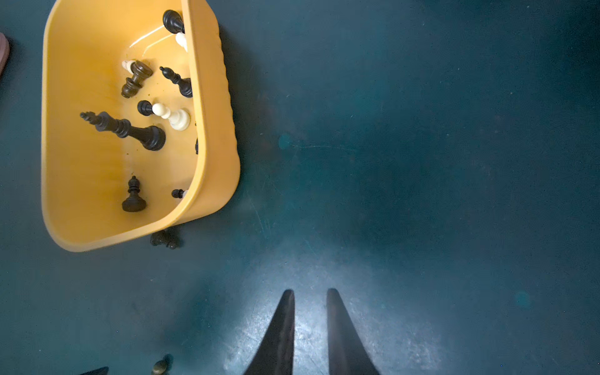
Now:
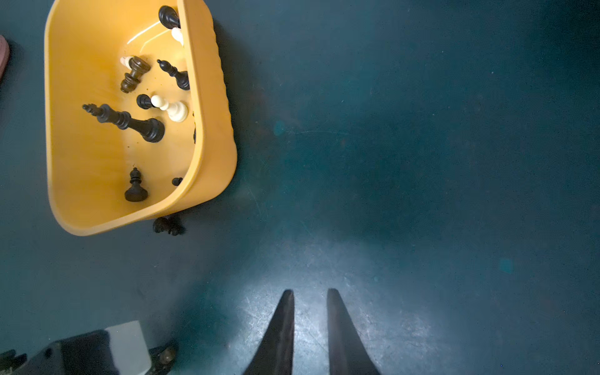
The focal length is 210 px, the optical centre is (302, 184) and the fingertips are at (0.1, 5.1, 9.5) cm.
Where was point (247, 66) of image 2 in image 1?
[254, 75]
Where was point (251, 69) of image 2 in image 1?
[257, 79]
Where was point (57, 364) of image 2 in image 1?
out of view
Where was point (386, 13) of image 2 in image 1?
[399, 25]
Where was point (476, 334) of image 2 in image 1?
[489, 371]
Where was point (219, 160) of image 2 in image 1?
[222, 172]
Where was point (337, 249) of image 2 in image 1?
[343, 272]
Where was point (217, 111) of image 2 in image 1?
[221, 121]
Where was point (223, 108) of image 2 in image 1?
[227, 118]
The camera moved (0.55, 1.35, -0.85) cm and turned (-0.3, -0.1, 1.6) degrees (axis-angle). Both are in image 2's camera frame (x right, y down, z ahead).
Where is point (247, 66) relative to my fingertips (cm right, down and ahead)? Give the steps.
Same point in image 1: (254, 75)
Lens distortion: small
With the camera's turn undone = (254, 75) rotated by (0.3, 0.1, -1.6) degrees = (251, 75)
Parallax in y = 75 - 66 = 9 px, too small to triangulate
Depth ≈ 23.2 cm
Right of the camera ≈ -6.0 cm
Down from the camera ≈ -12.2 cm
Offset = (right, down, depth) - fingertips = (-6.0, -12.2, 23.2) - (0.1, 5.1, 9.5) = (-6.1, -17.3, 13.7) cm
Is that point where the fingertips would close? no
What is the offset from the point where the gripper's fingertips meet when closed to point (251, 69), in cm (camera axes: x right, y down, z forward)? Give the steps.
Same point in image 1: (257, 79)
Lens distortion: small, but non-square pixels can throw off triangulation
Depth ≈ 23.0 cm
Right of the camera ≈ -5.6 cm
Down from the camera ≈ -11.7 cm
Offset = (right, down, depth) - fingertips = (-5.6, -11.7, 23.0) - (0.1, 5.1, 9.5) = (-5.7, -16.8, 13.5) cm
Is that point where the fingertips would close? no
